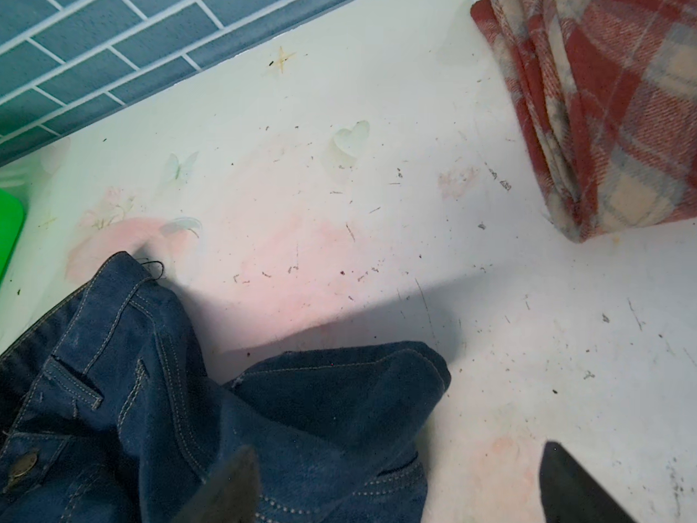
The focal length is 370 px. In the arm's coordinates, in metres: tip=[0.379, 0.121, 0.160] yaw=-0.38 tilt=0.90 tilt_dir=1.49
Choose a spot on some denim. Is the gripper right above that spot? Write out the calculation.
Denim: pixel (101, 397)
Spot straight below the gripper: (475, 430)
Gap right in the picture ≈ -0.279 m
Gap up in the picture ≈ 0.021 m
Picture right, in the arm's axes = (cos(yaw), sin(yaw)) = (cos(-0.38), sin(-0.38)) = (0.929, -0.371)
Picture up, in the arm's axes = (-sin(yaw), cos(yaw)) = (0.371, 0.929)
Move = gap right × picture right + gap up × picture up = -0.279 × (0.929, -0.371) + 0.021 × (0.371, 0.929) = (-0.251, 0.123) m
Target = tip + move = (0.379, 0.121) + (-0.251, 0.123) = (0.128, 0.244) m
Distance to move = √((-0.251)² + 0.123²) = 0.280 m
Lined up (within 0.02 m)? 0.280 ≥ 0.02, so no
